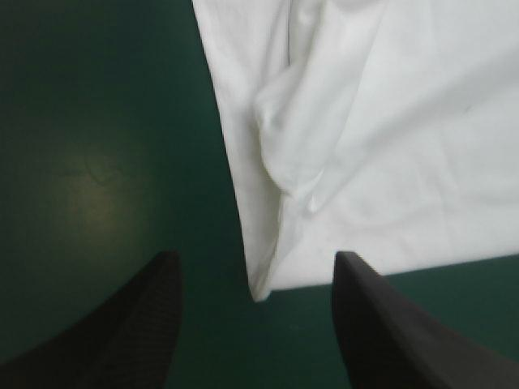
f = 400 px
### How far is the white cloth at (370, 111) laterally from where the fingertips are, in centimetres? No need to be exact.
right by 7

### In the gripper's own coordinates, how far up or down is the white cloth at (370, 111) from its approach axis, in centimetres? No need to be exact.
up by 2

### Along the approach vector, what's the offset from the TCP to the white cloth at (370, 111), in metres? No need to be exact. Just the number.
0.14

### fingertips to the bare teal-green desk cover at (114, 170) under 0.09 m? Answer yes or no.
no

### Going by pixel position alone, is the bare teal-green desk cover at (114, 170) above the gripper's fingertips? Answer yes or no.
yes

